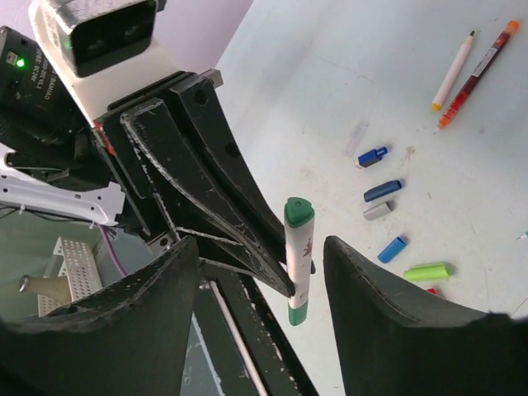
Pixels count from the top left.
If a grayscale depth render shows close things white and distant things black, which would be blacker, the pen at (488, 59) or the green cap at (299, 212)? Answer: the pen
As a shutter curtain closes across the frame starting from the right, which is hidden last, the green cap at (299, 212) or the pen at (488, 59)? Answer: the green cap
If a sonar at the camera pinged, whose echo would come back first, the pen at (488, 59) or the green cap at (299, 212)? Answer: the green cap
Picture this frame reflected across its vertical center line. On which side of the green cap at (299, 212), right or left, does the pen at (488, 59) land? Answer: left
Cutting away the image from the bottom up, is the pen at (488, 59) gone before the green cap at (299, 212)? Answer: no
From the wrist camera's view, which side of the blue cap at (391, 251) faces toward the gripper: right or left? Answer: left
